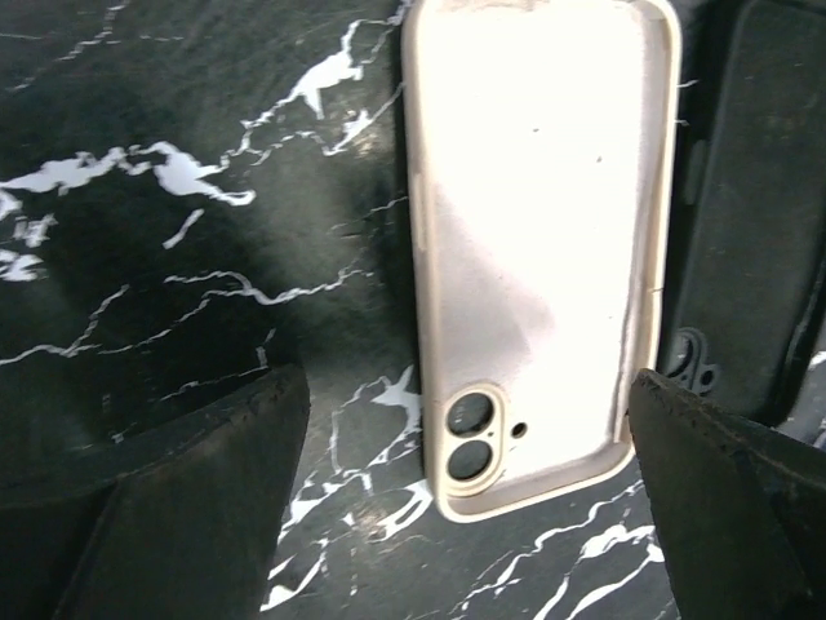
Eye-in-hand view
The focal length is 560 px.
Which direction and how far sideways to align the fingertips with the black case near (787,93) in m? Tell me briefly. 0.102 m right, approximately.
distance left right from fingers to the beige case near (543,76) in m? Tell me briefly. From here, 0.020 m right.
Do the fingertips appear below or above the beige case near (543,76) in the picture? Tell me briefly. In the picture, the fingertips are below the beige case near (543,76).
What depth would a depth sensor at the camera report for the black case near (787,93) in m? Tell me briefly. Depth: 0.177 m.
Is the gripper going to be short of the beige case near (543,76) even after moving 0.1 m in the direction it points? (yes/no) no
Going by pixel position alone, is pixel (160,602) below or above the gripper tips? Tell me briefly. Pixel (160,602) appears below the gripper tips in the photo.
